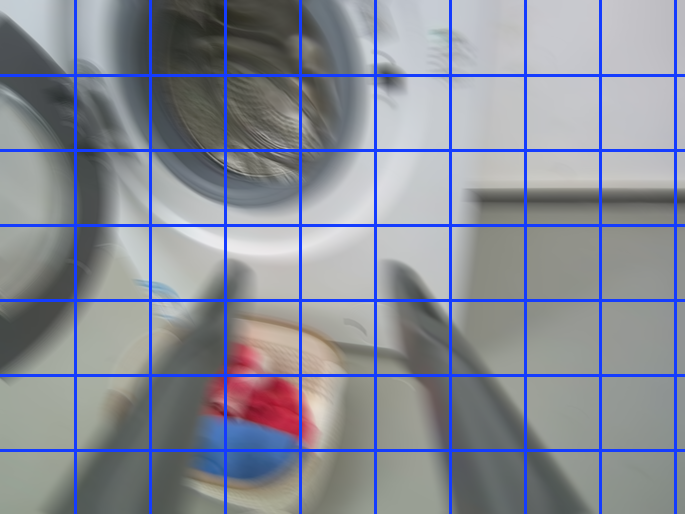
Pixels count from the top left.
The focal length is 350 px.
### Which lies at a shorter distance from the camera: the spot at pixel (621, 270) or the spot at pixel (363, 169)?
spot at pixel (363, 169)

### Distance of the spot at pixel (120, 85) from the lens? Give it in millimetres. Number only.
463

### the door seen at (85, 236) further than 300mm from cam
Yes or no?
yes

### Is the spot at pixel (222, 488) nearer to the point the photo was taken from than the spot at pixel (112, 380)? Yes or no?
yes

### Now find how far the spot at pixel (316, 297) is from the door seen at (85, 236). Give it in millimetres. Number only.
374

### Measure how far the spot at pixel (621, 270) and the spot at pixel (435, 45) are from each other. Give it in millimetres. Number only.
726

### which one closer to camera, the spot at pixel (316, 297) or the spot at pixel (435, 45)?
spot at pixel (435, 45)

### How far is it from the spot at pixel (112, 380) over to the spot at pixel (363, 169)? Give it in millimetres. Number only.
656

